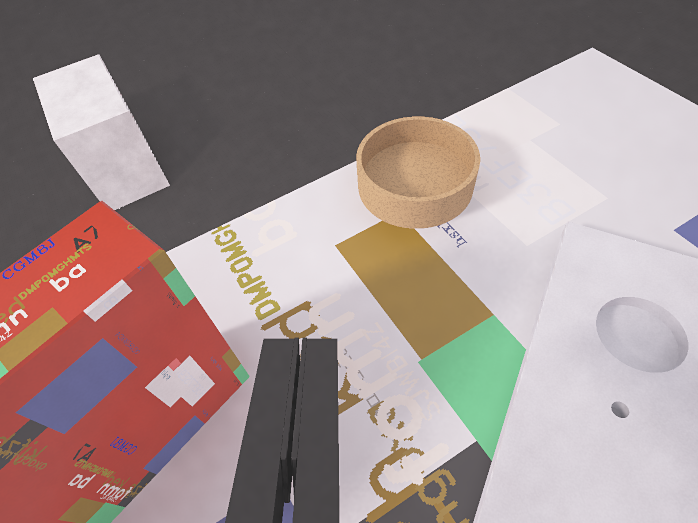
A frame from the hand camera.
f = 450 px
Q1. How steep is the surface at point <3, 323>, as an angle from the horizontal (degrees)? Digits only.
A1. 0

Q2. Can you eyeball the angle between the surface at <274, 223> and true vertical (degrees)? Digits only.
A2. 90

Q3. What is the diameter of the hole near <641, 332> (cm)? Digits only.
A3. 3.6

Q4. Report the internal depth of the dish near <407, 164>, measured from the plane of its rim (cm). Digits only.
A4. 1.6

